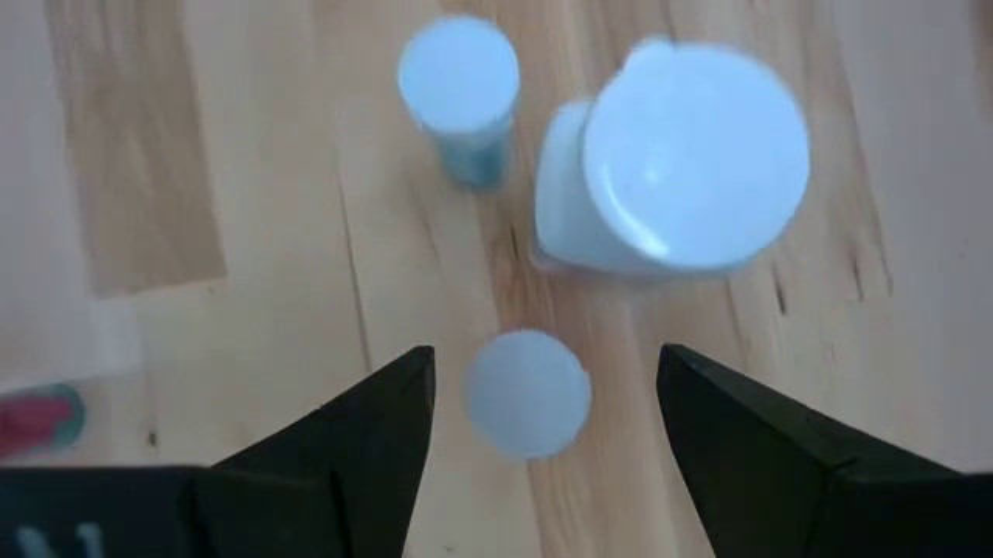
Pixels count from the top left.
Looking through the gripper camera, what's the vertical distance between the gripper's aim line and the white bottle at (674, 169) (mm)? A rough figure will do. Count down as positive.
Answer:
-44
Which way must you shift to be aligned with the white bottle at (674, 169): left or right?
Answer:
right
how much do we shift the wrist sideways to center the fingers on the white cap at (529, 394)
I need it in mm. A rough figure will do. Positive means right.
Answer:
-6
